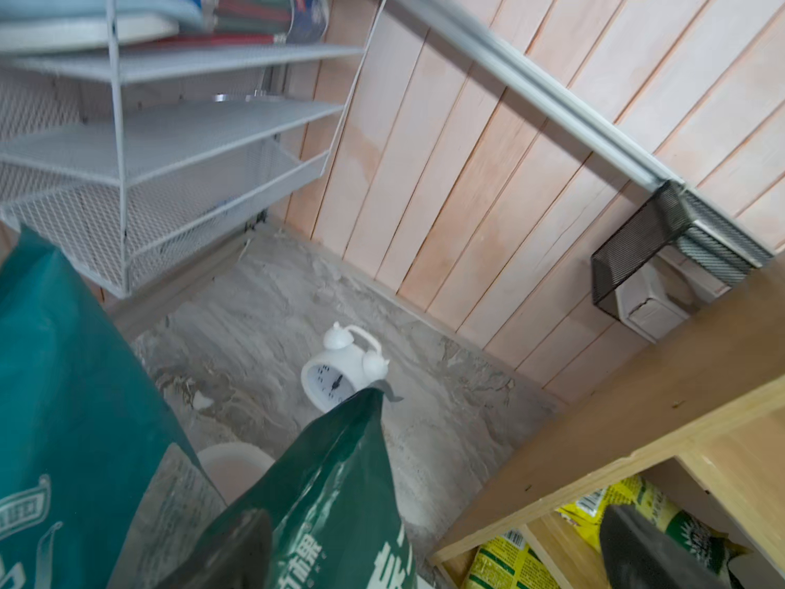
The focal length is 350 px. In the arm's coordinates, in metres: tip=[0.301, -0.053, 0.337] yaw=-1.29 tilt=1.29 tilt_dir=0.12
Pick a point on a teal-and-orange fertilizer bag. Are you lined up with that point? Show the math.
Teal-and-orange fertilizer bag: at (85, 503)
Where the gripper would land if lowered vertically: (349, 578)
Gap right in the image ≈ -0.099 m
Gap up in the image ≈ 0.013 m
Image right, in the arm's axes = (cos(yaw), sin(yaw)) = (cos(-1.29), sin(-1.29)) = (0.277, -0.961)
Image up, in the arm's axes = (-sin(yaw), cos(yaw)) = (0.961, 0.277)
Move = gap right · image right + gap up · image up = -0.099 · (0.277, -0.961) + 0.013 · (0.961, 0.277) = (-0.015, 0.099) m
New position = tip + move = (0.301, -0.053) + (-0.015, 0.099) = (0.286, 0.046) m
Distance to move = √((-0.015)² + 0.099²) = 0.100 m
Lined up (within 0.02 m)? 0.100 ≥ 0.02, so no
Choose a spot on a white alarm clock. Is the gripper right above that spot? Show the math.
White alarm clock: at (346, 368)
Where the gripper would land if lowered vertically: (349, 578)
Gap right in the image ≈ 0.008 m
Gap up in the image ≈ 0.212 m
Image right, in the arm's axes = (cos(yaw), sin(yaw)) = (cos(-1.29), sin(-1.29)) = (0.277, -0.961)
Image up, in the arm's axes = (-sin(yaw), cos(yaw)) = (0.961, 0.277)
Move = gap right · image right + gap up · image up = 0.008 · (0.277, -0.961) + 0.212 · (0.961, 0.277) = (0.206, 0.051) m
New position = tip + move = (0.301, -0.053) + (0.206, 0.051) = (0.507, -0.002) m
Distance to move = √(0.206² + 0.051²) = 0.212 m
Lined up (within 0.02 m)? 0.212 ≥ 0.02, so no
